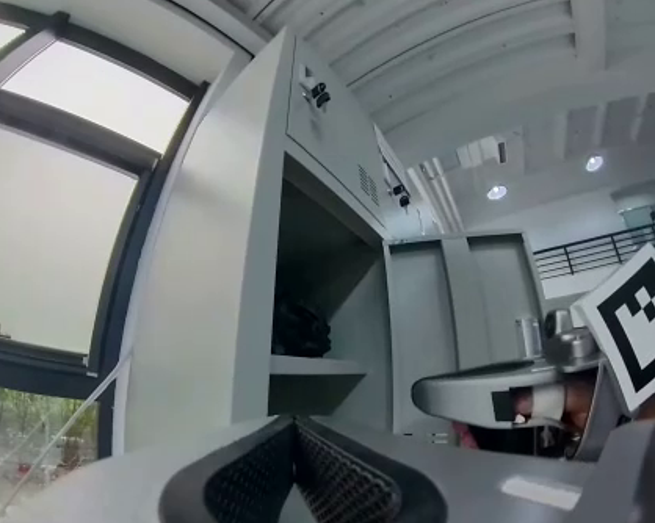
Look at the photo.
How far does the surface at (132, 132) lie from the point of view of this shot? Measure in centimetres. Around 76.2 centimetres
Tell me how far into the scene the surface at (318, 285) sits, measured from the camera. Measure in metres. Around 0.510 metres
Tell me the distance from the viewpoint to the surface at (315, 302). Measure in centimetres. Around 49.8 centimetres
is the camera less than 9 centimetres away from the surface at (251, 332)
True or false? False
